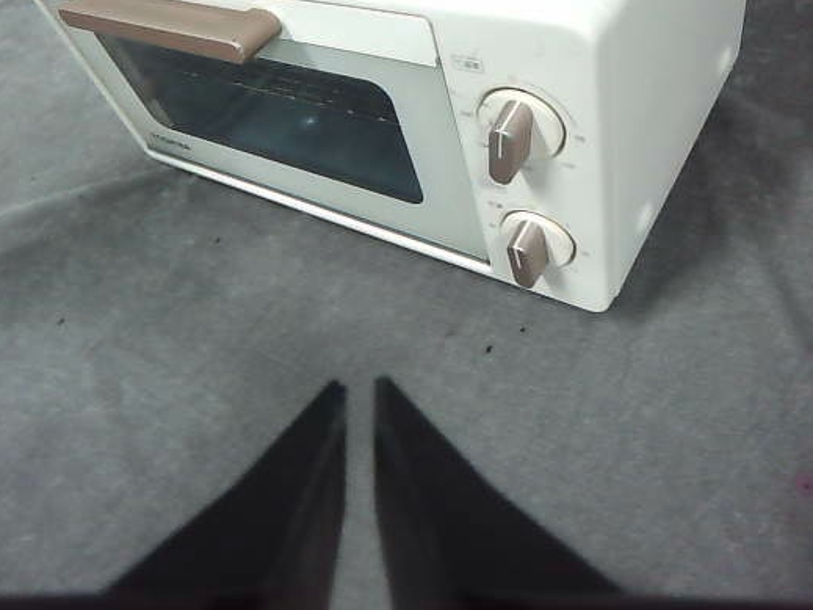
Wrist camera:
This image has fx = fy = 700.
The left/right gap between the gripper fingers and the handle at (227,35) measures 55 millimeters to the left.
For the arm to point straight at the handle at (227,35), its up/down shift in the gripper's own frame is 42 millimeters up.
